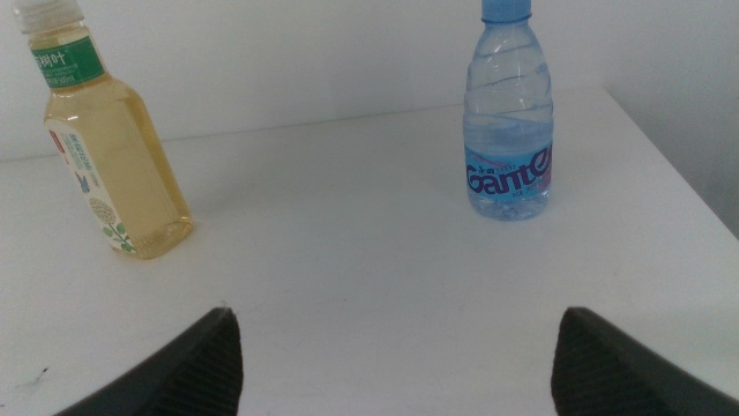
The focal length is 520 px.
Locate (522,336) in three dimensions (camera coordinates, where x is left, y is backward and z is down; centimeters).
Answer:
(-9.4, -30.7, 7.4)

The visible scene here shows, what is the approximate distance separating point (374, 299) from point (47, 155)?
0.538 metres

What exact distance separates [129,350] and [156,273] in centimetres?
8.5

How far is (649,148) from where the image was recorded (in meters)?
0.473

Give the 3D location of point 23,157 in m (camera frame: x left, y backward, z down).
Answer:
(0.435, -0.674, -0.068)

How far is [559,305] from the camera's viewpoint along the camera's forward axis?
324 mm

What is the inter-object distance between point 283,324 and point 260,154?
0.282 m

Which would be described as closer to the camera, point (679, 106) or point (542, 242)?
point (542, 242)

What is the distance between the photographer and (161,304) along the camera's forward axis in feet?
1.258

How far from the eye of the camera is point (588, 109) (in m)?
0.562

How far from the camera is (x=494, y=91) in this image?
1.186ft

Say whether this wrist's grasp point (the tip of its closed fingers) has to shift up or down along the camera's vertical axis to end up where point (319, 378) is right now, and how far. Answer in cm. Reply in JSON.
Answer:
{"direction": "down", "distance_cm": 6.5}

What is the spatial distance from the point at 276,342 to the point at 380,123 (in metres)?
0.345

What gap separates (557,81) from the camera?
59.7cm

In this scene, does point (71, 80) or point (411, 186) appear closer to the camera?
point (71, 80)

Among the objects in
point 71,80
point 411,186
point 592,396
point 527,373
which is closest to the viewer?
point 592,396

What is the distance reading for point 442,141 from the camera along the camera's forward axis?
0.546 meters

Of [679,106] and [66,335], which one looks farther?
[679,106]

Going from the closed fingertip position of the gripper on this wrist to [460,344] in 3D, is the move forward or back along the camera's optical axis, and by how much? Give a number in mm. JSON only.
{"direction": "forward", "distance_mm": 190}

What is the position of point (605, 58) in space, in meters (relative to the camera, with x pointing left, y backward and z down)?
(-0.270, -0.581, -0.169)

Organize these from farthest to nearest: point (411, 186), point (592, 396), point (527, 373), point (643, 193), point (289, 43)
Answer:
point (289, 43) > point (411, 186) > point (643, 193) > point (527, 373) > point (592, 396)

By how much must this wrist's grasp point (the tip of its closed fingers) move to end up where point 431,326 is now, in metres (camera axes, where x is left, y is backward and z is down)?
(-0.036, -0.206, 0.040)

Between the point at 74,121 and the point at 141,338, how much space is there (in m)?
0.158

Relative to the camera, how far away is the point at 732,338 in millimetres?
284

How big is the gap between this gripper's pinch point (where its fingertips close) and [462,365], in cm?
19.2

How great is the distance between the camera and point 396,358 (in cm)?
30.7

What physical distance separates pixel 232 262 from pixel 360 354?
5.95 inches
